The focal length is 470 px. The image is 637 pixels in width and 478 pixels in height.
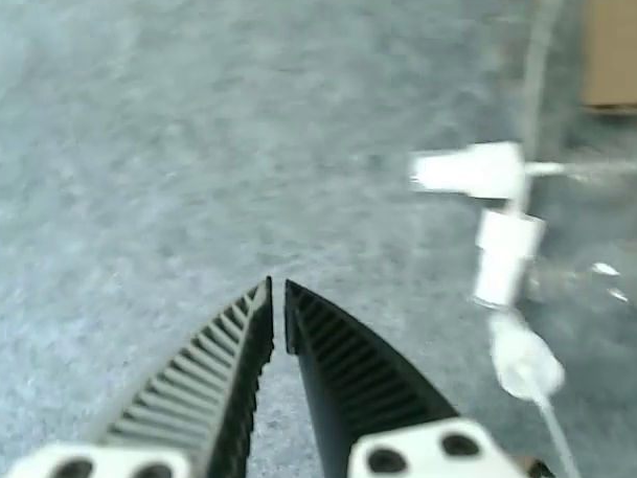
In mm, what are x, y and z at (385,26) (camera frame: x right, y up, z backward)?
(27, 86, -194)

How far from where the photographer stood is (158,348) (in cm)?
24.5

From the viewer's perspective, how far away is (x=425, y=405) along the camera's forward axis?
0.286 ft

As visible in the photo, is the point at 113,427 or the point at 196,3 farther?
the point at 196,3

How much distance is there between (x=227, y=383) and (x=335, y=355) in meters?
0.024

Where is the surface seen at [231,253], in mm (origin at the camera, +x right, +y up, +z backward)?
(-43, -7, -231)

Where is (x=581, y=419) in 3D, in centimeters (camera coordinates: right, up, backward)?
(13.0, -9.0, -23.2)

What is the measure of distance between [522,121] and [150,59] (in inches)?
6.32

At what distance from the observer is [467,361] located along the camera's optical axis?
0.231 metres

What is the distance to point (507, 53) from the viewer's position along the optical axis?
0.192m

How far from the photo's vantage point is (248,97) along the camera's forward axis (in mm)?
207

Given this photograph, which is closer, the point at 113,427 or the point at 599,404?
the point at 113,427

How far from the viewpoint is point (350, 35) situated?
19.6cm

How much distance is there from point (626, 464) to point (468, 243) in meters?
0.145

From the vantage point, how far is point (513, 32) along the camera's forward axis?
0.189m

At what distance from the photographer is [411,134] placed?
0.672 ft

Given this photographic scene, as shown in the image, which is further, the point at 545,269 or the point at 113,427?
the point at 545,269

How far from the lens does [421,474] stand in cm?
6.9

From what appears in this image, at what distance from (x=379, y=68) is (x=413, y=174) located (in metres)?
0.047

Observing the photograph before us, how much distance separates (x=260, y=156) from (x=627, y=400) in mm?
211
